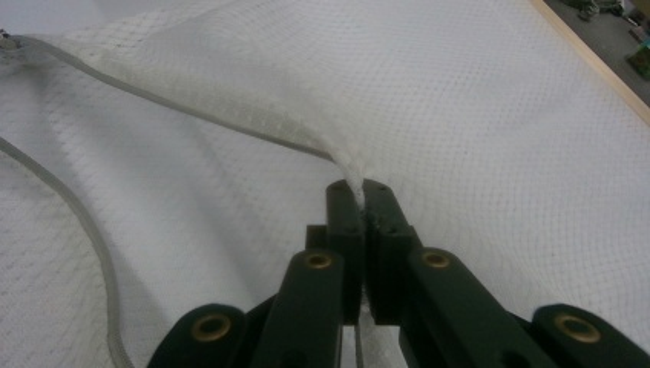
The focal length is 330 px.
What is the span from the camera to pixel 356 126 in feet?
0.74

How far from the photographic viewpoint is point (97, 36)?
19.9cm

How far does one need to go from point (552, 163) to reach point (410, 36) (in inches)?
5.94

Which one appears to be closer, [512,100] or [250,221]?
[250,221]

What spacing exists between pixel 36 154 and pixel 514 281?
280mm

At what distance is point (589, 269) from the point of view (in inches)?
8.90

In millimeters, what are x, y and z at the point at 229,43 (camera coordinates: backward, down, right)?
(-223, -94, -64)

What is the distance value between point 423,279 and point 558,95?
12.03 inches

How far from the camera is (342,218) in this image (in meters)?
0.09

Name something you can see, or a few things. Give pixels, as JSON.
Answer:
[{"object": "grey edge band", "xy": [192, 111]}]

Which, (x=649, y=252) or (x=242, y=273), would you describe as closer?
(x=242, y=273)

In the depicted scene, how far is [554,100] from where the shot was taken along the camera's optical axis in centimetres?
28.5

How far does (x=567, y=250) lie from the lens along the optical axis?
227 mm

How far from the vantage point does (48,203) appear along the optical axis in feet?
0.53

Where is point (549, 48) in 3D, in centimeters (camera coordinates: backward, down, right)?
(-31.1, -12.7, 21.2)

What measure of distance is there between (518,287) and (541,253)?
34 millimetres

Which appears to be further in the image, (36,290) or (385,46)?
(385,46)

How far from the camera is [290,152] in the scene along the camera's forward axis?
205mm
